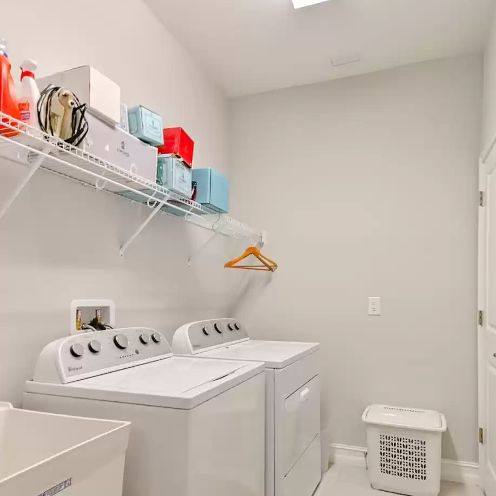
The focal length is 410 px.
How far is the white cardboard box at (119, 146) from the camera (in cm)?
150.1
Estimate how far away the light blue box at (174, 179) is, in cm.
177.5
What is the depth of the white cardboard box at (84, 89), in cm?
139.5
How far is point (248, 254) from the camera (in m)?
2.74
